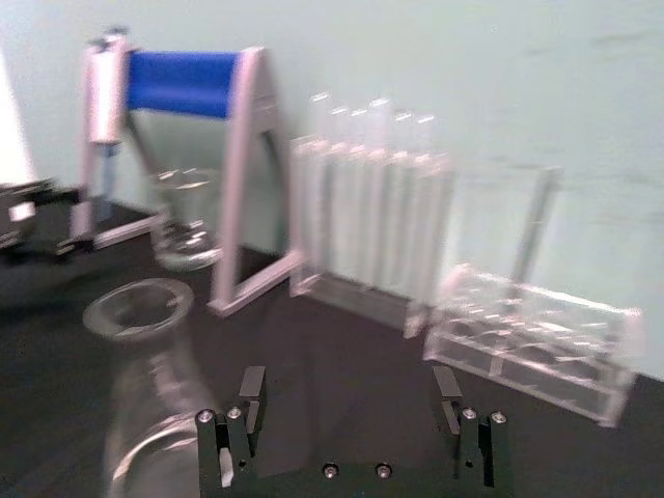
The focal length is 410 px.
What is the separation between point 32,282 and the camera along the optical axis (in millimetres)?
497

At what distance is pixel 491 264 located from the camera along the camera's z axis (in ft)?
1.414

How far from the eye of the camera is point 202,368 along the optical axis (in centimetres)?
37.3

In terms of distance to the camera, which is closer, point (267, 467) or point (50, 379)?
point (267, 467)

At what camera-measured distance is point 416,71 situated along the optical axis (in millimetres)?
406

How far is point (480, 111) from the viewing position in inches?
15.17

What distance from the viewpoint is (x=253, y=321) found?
0.447 meters

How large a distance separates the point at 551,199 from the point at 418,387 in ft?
0.695

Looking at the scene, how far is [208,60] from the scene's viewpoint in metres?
0.430

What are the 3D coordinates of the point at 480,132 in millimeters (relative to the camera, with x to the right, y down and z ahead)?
(146, -113, 392)

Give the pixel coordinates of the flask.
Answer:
(146,385)

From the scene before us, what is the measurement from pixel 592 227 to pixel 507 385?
16.2 centimetres

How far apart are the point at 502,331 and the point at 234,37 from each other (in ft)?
1.552

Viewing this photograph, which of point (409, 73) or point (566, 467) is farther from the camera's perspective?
point (409, 73)

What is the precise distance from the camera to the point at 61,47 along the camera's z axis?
0.723 metres

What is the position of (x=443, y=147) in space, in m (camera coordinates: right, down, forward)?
(0.117, -0.104, 0.418)

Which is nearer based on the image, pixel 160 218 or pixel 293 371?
pixel 293 371

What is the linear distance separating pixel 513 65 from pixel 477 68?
3.0 cm
